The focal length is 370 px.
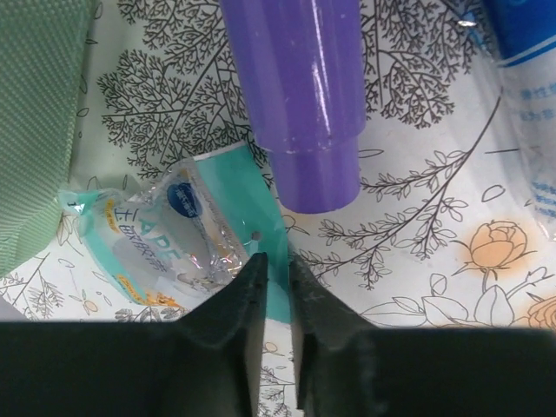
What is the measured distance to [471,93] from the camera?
99mm

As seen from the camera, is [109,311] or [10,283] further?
[10,283]

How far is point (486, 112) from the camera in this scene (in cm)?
10.0

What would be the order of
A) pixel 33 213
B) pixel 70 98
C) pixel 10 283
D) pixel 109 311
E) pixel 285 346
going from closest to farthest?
pixel 70 98
pixel 33 213
pixel 285 346
pixel 109 311
pixel 10 283

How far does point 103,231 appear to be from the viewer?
143 millimetres

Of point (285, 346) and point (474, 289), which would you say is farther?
point (285, 346)

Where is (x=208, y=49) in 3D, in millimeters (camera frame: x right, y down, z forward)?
(-22, -50, 118)

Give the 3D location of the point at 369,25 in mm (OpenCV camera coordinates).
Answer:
(24, -49, 99)

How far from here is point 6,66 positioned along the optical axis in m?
0.079

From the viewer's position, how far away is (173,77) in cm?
12.7

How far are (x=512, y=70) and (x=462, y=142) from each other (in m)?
0.034

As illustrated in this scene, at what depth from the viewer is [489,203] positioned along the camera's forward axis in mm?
113

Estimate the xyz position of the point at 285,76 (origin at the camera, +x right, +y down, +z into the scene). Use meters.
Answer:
(0.002, -0.030, 0.085)

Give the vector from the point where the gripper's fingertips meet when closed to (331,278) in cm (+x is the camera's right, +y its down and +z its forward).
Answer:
(2.2, 0.8, 0.2)

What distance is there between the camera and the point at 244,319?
0.081m

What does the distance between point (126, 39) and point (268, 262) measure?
0.090 m

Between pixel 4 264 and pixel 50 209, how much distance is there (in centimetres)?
2.9

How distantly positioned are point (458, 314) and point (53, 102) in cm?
15.0

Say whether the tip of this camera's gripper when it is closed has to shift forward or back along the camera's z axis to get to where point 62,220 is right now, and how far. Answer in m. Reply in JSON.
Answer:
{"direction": "forward", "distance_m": 0.043}

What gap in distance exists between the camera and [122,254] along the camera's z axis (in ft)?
0.477

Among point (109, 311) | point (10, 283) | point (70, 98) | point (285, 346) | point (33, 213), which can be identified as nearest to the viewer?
point (70, 98)

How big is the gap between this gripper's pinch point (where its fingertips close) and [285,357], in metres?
0.069

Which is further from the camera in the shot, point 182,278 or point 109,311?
point 109,311

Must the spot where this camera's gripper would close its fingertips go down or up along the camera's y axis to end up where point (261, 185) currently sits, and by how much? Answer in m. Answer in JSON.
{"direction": "up", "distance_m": 0.029}

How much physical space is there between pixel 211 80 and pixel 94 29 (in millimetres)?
45

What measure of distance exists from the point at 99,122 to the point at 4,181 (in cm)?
5.4

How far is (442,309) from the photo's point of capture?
140 millimetres
